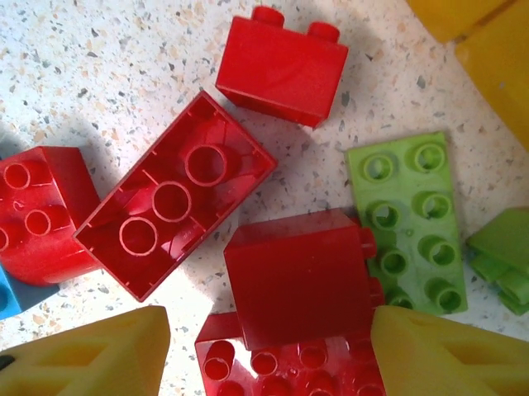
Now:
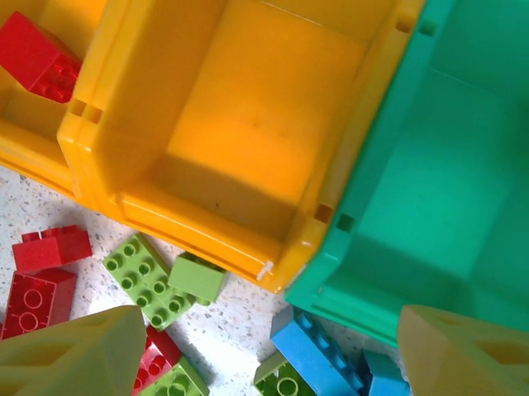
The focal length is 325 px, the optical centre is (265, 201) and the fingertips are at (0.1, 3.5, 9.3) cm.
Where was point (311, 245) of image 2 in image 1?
out of view
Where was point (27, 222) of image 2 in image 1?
[224, 0]
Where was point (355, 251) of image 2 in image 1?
out of view
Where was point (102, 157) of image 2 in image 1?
out of view
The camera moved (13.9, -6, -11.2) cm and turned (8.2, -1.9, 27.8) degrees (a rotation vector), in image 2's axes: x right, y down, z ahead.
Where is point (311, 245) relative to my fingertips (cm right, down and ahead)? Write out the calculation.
In image 1: out of view, so can't triangulate
Estimated depth ≈ 14.4 cm
Right of the camera = (x - centre x) · depth / focal length = (311 - 265) · 14.4 / 325 = 2.0 cm
Down from the camera = (y - centre y) · depth / focal length = (245 - 201) · 14.4 / 325 = 1.9 cm
From the fingertips = (right, down, depth) - fingertips = (2.0, 1.9, 14.4) - (0.1, 3.5, 9.3) = (1.9, -1.6, 5.1) cm
Is that point where the fingertips would close? no
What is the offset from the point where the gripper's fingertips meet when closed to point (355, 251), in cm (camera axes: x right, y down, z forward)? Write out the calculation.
In image 1: out of view, so can't triangulate
Estimated depth ≈ 21.7 cm
Right of the camera = (x - centre x) · depth / focal length = (355 - 265) · 21.7 / 325 = 6.0 cm
Down from the camera = (y - centre y) · depth / focal length = (251 - 201) · 21.7 / 325 = 3.3 cm
From the fingertips = (right, down, depth) - fingertips = (6.0, 3.3, 21.7) - (0.1, 3.5, 9.3) = (5.9, -0.2, 12.4) cm
Is that point where the fingertips would close? no
